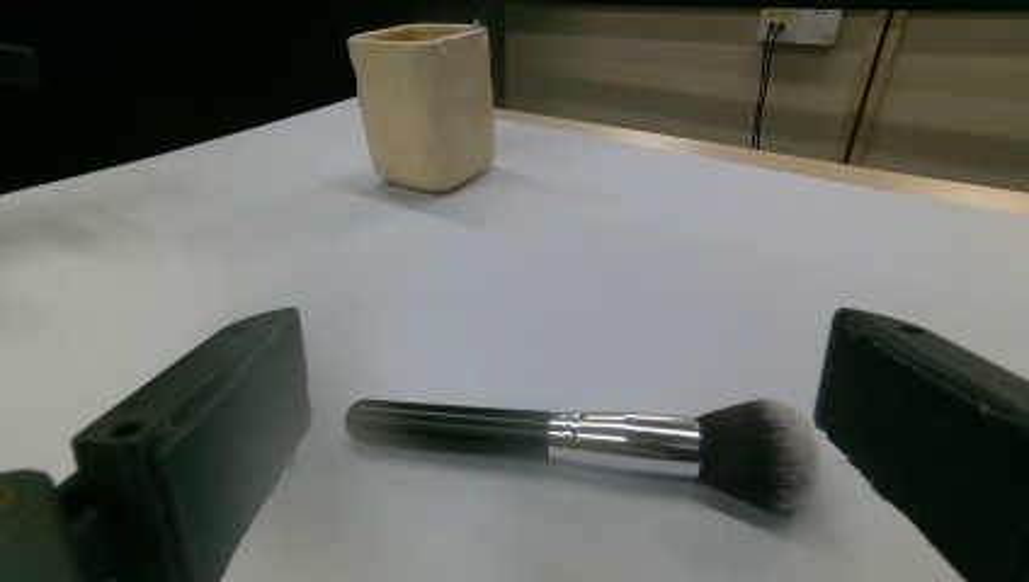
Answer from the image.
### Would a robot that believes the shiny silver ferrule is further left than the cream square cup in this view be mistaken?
Yes

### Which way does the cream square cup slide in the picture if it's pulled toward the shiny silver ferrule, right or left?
Right

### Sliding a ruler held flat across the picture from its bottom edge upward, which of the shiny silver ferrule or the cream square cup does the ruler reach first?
The shiny silver ferrule

